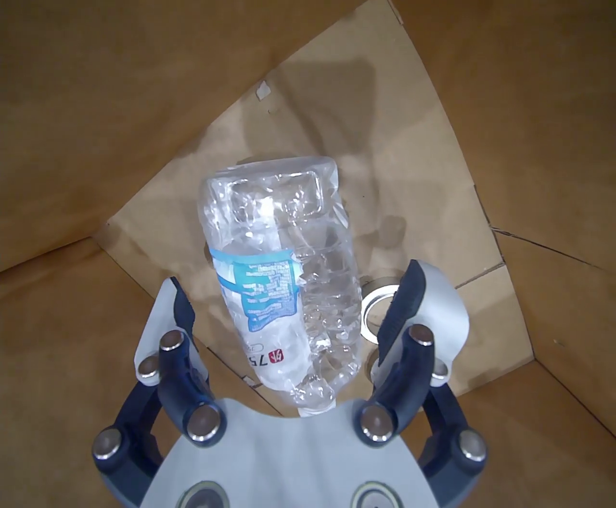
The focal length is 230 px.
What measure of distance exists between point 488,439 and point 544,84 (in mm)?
234

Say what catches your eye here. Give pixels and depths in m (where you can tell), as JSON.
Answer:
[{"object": "brown cardboard box", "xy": [433, 191], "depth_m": 0.142}, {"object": "crumpled clear plastic bottle", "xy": [275, 250]}, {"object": "silvery metal ring", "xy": [372, 308]}]

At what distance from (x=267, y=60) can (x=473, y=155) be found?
115 millimetres

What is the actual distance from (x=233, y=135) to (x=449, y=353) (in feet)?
0.477

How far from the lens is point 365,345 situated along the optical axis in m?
0.186

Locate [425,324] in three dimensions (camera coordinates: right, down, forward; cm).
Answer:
(4.2, 2.5, 7.9)

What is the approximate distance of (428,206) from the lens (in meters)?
0.145

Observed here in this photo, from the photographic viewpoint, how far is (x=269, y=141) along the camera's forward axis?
0.134 meters

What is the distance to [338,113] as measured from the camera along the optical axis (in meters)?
0.128

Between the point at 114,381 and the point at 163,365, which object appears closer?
the point at 163,365

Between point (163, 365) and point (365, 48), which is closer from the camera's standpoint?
point (163, 365)

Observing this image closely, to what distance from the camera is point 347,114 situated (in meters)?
0.128

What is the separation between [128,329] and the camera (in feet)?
0.467

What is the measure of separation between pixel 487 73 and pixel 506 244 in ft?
0.349

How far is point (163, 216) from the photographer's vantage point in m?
0.151

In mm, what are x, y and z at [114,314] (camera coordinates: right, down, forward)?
(-116, 39, 140)

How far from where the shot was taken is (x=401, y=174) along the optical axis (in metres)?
0.139

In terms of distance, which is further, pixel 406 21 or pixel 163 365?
pixel 406 21
